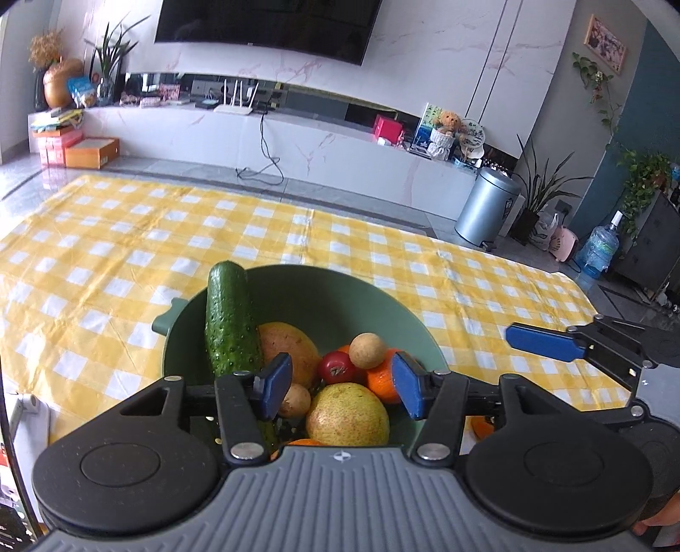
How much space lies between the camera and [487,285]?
0.497 m

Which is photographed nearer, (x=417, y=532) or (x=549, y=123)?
(x=417, y=532)

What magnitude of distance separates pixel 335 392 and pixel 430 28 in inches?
75.61

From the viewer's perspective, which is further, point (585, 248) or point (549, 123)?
point (585, 248)

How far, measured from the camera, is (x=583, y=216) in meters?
2.025

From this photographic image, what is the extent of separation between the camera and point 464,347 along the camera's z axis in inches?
14.38

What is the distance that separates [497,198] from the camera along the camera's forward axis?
1453mm

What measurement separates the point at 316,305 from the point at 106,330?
0.211 m

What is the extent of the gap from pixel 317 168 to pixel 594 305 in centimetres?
194.7

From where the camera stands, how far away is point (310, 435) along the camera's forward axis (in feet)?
0.643

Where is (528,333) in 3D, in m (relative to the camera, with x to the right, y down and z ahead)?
(0.115, 0.031, 0.169)

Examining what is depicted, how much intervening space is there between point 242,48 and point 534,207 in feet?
6.818

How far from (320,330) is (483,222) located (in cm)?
152.6

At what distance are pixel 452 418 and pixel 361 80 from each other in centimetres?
186.2

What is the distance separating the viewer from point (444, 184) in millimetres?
1668

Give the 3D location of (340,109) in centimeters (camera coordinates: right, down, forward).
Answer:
(-0.7, -101.7, 165.5)

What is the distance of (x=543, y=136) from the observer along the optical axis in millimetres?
1673

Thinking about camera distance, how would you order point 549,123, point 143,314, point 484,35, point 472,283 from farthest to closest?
point 549,123, point 484,35, point 472,283, point 143,314

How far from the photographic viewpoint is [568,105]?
59.12 inches

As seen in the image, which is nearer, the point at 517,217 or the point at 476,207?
the point at 476,207

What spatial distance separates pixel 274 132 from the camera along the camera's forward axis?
1.470 meters

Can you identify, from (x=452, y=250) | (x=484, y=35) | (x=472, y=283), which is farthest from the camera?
(x=484, y=35)

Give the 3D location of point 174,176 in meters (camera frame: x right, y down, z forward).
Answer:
(-0.835, -0.538, 1.368)
